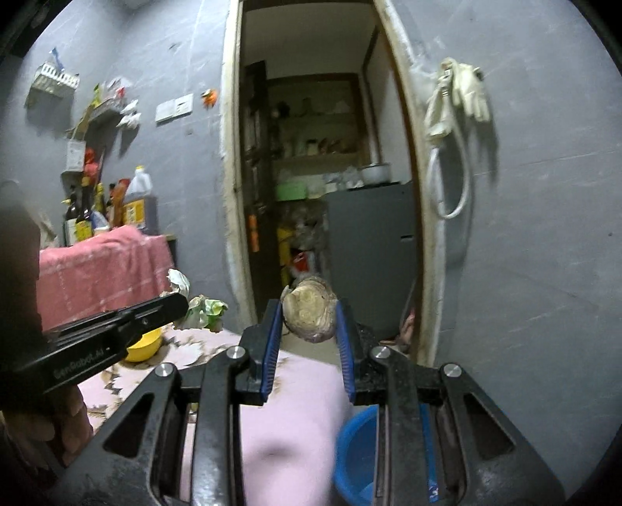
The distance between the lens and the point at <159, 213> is 77 centimeters.
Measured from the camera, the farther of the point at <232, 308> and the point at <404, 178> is the point at <404, 178>.
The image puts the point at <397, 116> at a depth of 126 centimeters.
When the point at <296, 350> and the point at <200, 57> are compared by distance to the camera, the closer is the point at <200, 57>.
